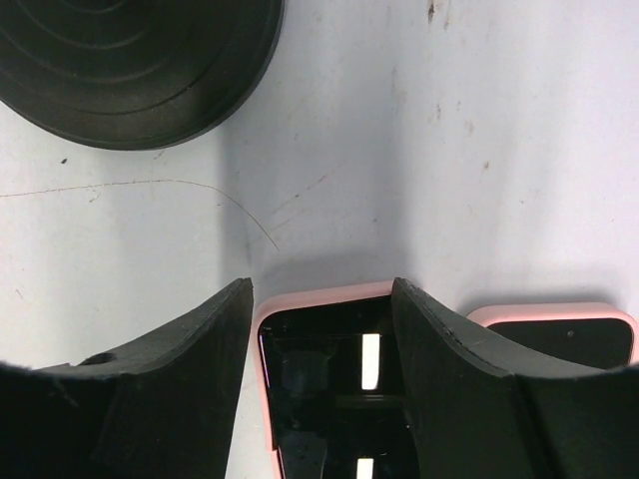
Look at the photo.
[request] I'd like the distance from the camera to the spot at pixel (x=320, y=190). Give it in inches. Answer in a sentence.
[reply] In camera coordinates, the spot at pixel (x=320, y=190) has a depth of 6.0 inches.
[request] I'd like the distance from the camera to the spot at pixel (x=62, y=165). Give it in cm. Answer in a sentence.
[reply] From the lens, the spot at pixel (x=62, y=165) is about 14.6 centimeters away.
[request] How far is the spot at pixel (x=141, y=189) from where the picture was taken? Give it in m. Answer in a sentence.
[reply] The estimated depth of the spot at pixel (x=141, y=189) from the camera is 0.149 meters.
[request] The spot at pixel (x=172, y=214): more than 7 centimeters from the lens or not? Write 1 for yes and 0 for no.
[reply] 1
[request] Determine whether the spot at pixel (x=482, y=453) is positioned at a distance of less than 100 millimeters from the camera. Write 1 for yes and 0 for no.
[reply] 1
